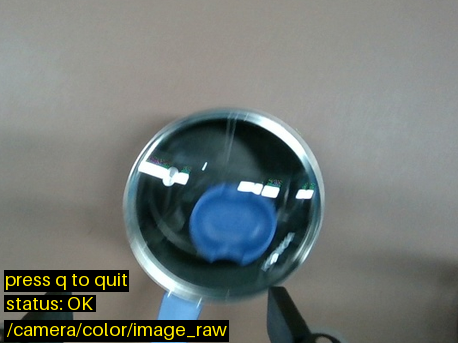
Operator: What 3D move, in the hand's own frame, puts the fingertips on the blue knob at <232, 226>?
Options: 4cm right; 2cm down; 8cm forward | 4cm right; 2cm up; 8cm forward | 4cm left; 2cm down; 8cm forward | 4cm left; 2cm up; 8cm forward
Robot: 4cm right; 2cm up; 8cm forward
